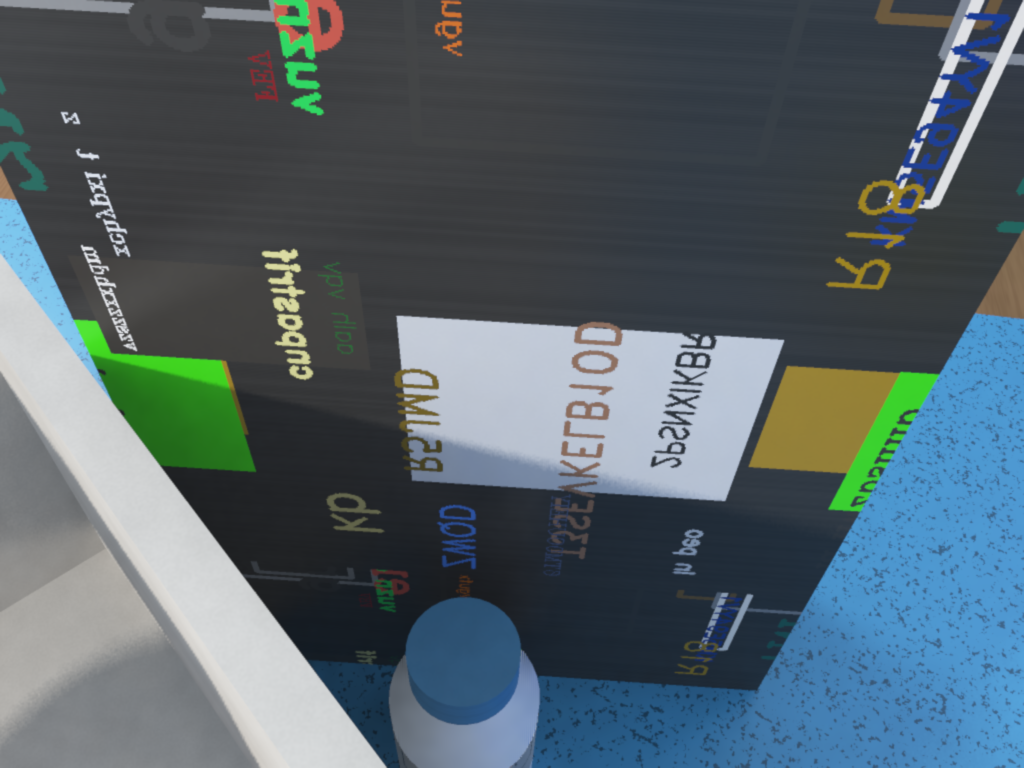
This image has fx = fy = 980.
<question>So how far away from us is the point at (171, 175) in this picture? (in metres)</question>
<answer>0.183 m.</answer>
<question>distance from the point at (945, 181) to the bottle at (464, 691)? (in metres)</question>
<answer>approx 0.163 m</answer>
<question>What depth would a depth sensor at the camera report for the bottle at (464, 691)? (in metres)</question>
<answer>I'd estimate 0.249 m.</answer>
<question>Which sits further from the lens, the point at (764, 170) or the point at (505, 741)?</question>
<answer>The point at (505, 741) is deeper.</answer>
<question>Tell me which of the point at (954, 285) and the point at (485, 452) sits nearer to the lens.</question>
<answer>It's the point at (954, 285).</answer>
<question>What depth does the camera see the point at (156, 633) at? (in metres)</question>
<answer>The depth is 0.359 m.</answer>
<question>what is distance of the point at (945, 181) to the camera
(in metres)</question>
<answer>It's roughly 0.174 m from the lens.</answer>
